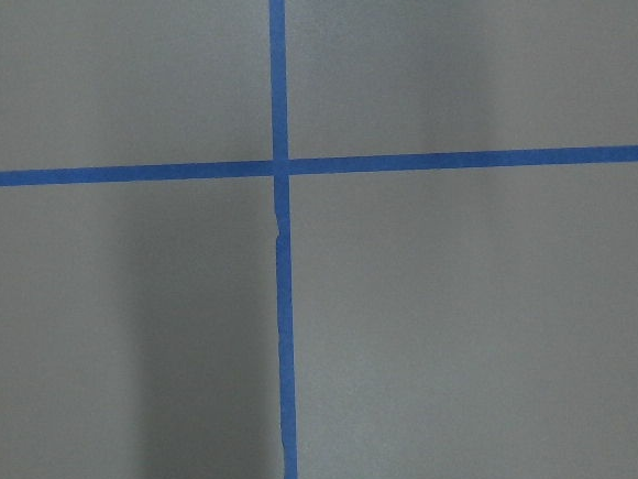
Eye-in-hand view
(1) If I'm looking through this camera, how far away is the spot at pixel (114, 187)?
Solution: 33.5cm
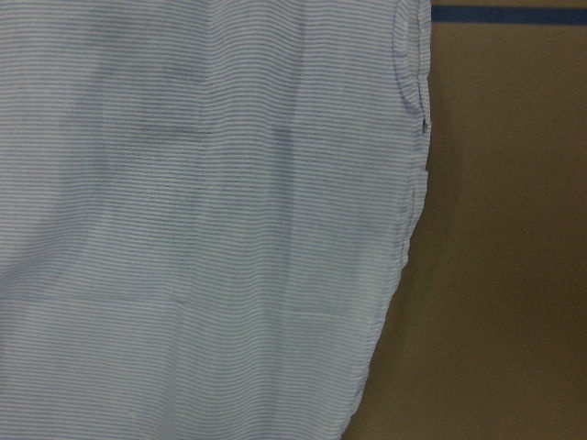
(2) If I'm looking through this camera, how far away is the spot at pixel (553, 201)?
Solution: 25.4cm
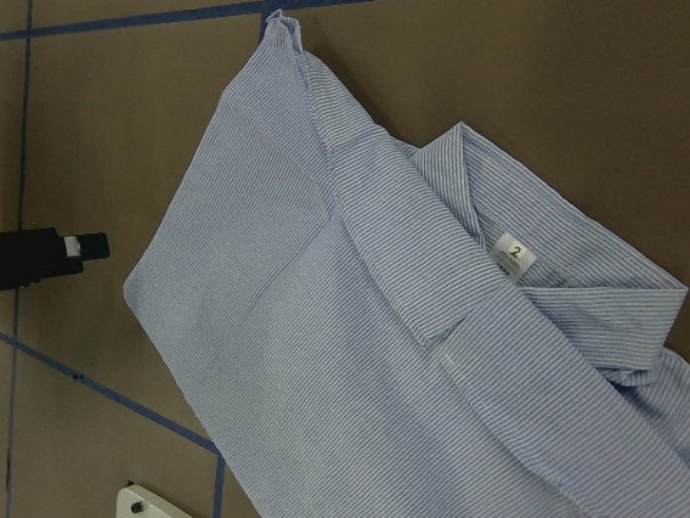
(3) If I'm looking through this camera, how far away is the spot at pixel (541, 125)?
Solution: 34.7cm
